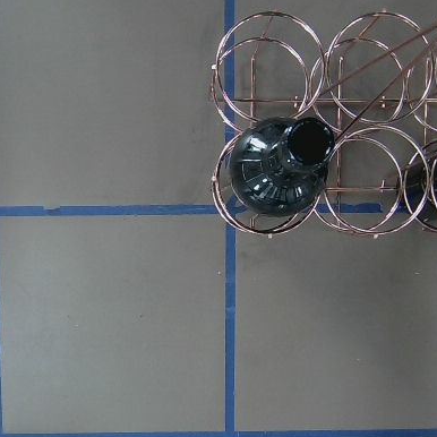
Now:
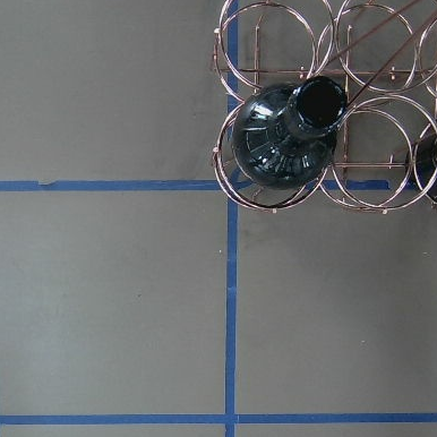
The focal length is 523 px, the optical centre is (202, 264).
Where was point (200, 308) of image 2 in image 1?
[200, 328]
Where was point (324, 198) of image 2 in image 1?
[318, 222]
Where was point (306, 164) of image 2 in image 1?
[299, 194]
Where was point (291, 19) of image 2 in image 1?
[284, 52]
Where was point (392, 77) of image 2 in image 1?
[382, 105]
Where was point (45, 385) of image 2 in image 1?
[50, 404]
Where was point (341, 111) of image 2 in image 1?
[329, 149]
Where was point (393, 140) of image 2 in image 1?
[384, 166]
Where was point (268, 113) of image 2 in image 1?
[263, 146]
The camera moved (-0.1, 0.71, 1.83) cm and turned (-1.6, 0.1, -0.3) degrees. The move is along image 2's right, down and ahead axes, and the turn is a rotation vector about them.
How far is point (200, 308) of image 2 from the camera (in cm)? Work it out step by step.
Same point in image 1: (200, 328)
Lens distortion: small
Without the rotation = (200, 328) rotated by (1.6, -0.1, 0.3) degrees = (199, 313)
Disparity in y = 313 - 308 = 5 px, too small to triangulate
Depth ≈ 52.8 cm
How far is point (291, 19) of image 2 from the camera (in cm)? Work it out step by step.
Same point in image 1: (284, 52)
Lens distortion: small
Without the rotation = (284, 52) rotated by (1.6, -0.1, 0.3) degrees = (285, 35)
Disparity in y = 35 - 19 = 16 px
Pixels from centre = 35 - 264 = -229 px
Depth = (focal length * move down - pixels from centre * move ahead) / disparity = (523 * 0.71 - (-229) * 1.83) / 16 = (371.33 - (-419.07)) / 16 = 790.4 / 16 = 49.4 cm
